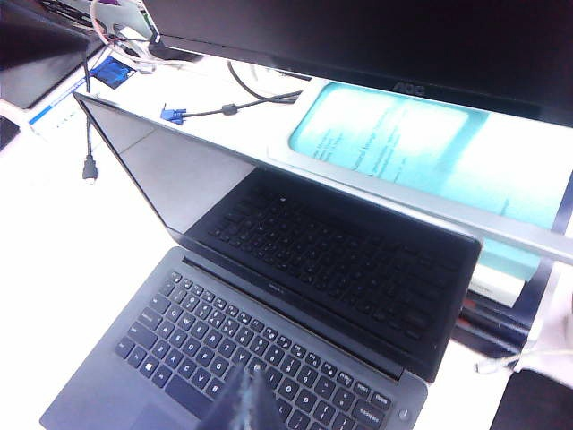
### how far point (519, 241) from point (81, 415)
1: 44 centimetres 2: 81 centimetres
1

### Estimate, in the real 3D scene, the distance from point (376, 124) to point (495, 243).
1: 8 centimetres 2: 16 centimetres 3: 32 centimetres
2

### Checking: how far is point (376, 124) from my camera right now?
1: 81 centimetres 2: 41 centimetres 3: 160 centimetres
2

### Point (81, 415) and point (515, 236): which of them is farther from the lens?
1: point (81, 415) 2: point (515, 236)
1

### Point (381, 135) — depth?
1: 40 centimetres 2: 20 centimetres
1

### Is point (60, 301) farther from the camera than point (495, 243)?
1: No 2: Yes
2

